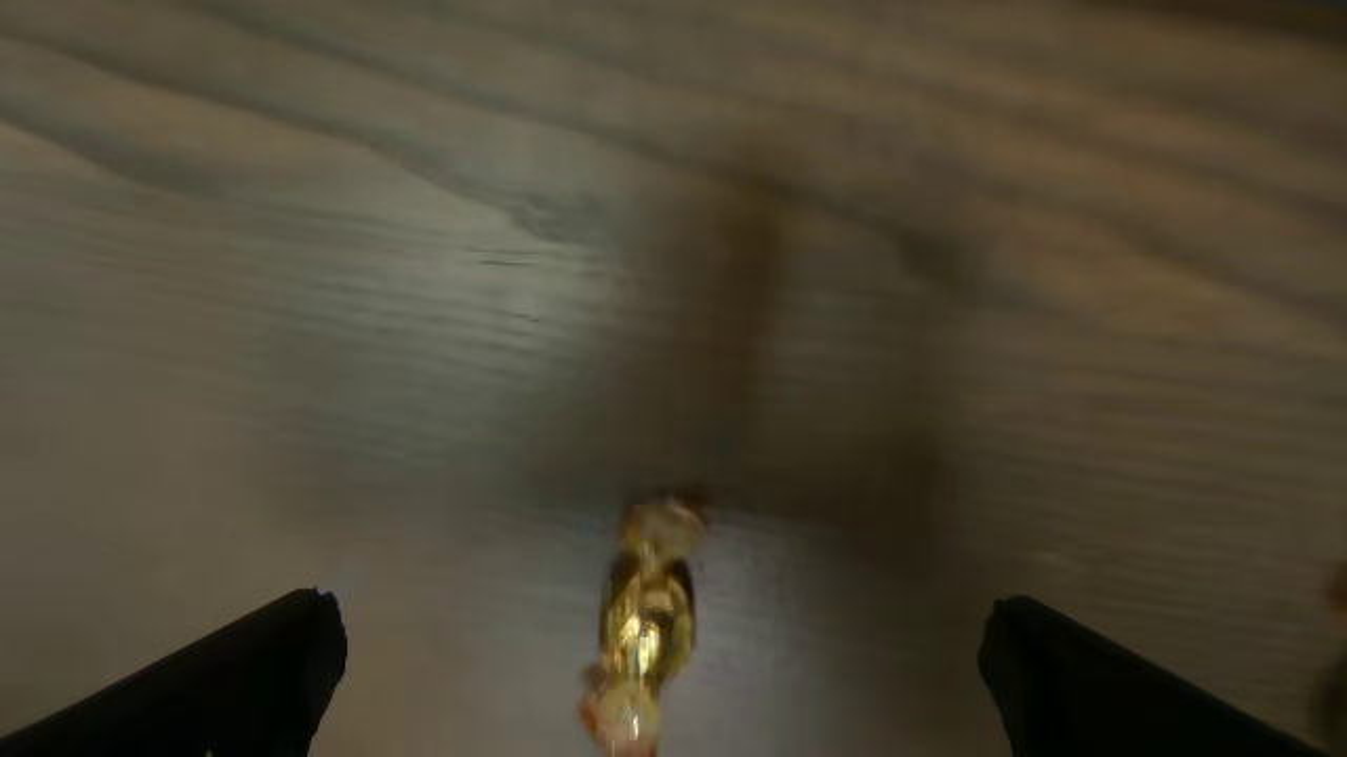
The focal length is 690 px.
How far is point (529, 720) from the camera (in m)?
0.163
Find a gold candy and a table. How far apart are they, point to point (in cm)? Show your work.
Gold candy: at (649, 612), depth ≈ 14.5 cm
Table: at (318, 253), depth ≈ 14.5 cm
Difference across the image ≈ 10.3 cm
Depth difference = 14.5 - 14.5 = 0.0 cm
Total distance = sqrt(difference across the image^2 + depth difference^2) = sqrt(10.3^2 + 0.0^2) = 10.3 cm
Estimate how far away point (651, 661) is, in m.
0.145
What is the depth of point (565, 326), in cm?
14.7
